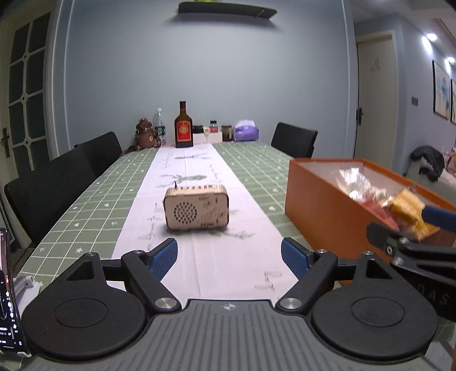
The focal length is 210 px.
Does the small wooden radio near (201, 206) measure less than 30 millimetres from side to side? No.
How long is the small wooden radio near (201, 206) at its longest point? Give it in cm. ~11 centimetres.
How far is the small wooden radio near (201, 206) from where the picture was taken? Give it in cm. ~37 centimetres.
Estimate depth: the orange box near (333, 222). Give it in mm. ~273 millimetres.
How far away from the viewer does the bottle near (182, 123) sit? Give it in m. ~1.06 metres.
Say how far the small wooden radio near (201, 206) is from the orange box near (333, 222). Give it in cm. ~22 centimetres.
